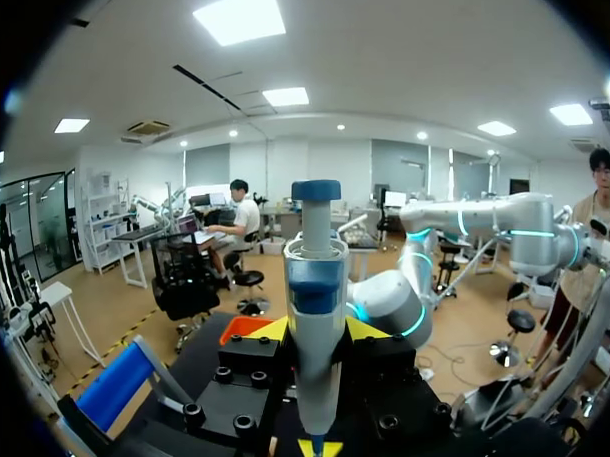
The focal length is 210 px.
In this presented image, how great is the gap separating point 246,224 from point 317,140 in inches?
137.42

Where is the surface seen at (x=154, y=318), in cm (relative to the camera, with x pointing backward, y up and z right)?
(-175.5, -96.6, -168.1)

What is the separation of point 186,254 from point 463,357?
2.528 meters

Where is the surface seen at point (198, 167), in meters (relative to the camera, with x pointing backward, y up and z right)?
(-5.516, 1.815, -3.138)

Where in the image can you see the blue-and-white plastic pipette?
(315, 279)

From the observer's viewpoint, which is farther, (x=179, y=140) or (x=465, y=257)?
(x=179, y=140)

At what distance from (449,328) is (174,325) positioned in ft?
9.123

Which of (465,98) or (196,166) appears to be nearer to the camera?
(465,98)

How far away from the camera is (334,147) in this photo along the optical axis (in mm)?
5056

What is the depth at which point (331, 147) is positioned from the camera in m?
5.061

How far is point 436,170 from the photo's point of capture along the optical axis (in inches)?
191.85

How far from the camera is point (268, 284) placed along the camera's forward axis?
2.785 metres

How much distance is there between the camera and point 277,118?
350.7cm

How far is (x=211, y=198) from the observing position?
5522 mm

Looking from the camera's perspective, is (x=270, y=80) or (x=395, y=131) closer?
(x=270, y=80)

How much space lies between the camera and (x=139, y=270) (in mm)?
2318

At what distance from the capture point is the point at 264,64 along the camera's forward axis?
69.32 inches

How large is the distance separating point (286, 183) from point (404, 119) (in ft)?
10.395
